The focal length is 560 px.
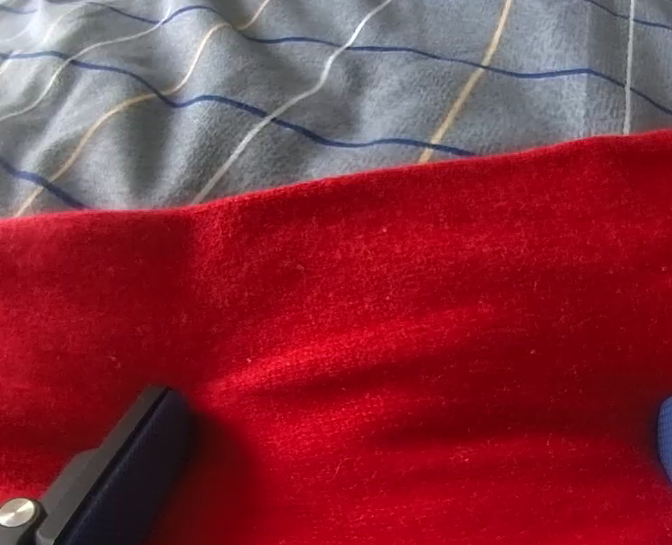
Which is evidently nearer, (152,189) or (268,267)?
(268,267)

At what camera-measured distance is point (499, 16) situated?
0.186 meters

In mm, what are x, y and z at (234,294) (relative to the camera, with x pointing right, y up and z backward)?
(-21, -5, -115)

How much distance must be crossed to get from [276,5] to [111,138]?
0.100 metres

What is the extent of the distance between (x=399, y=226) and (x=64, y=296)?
0.077 meters

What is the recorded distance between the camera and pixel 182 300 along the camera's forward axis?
0.116 meters

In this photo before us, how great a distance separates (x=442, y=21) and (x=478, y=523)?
0.173 metres

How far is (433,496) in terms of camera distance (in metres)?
0.088

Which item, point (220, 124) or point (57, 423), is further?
point (220, 124)

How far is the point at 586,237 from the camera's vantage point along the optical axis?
112mm

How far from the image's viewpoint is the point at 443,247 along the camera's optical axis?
113 millimetres

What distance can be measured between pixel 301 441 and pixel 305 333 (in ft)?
0.071

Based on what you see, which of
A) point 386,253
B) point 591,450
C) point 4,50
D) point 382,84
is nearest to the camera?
point 591,450

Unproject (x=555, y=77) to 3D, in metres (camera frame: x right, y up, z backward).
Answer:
(0.069, 0.062, -0.159)

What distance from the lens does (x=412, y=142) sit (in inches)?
5.67

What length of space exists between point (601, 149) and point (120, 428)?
12.3 cm

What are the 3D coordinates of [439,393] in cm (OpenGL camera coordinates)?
(1.8, -2.1, -9.5)

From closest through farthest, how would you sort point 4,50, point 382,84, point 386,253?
point 386,253 < point 382,84 < point 4,50

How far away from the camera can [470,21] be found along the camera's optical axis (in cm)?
18.6

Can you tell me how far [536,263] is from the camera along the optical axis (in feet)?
0.352

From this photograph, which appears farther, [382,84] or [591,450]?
[382,84]

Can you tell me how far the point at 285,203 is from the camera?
0.122 m

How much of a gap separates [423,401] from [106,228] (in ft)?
0.259
